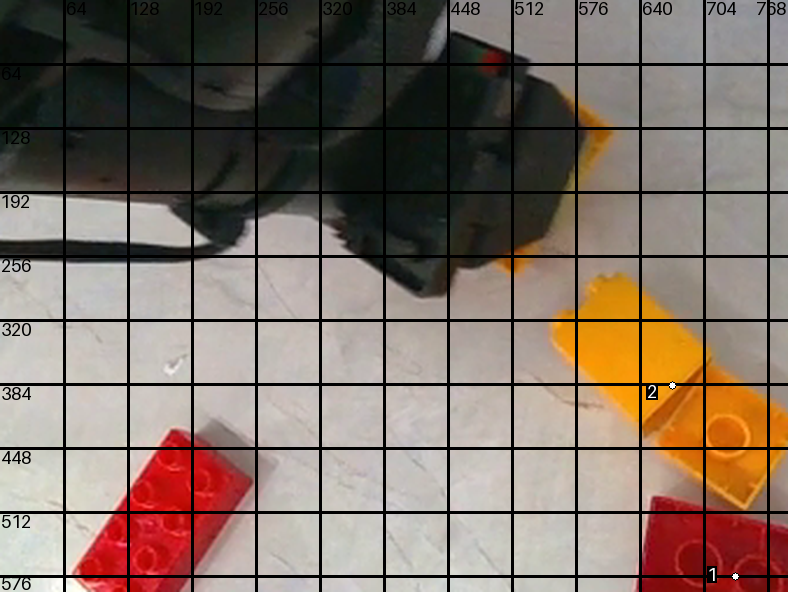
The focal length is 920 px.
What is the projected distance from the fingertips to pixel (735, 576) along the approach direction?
approx. 12.0 centimeters
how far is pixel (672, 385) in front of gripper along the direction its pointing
approx. 15.6 centimeters
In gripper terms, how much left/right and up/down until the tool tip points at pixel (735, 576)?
11.0 centimeters right, 14.0 centimeters down
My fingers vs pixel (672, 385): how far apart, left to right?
9.7 centimeters right
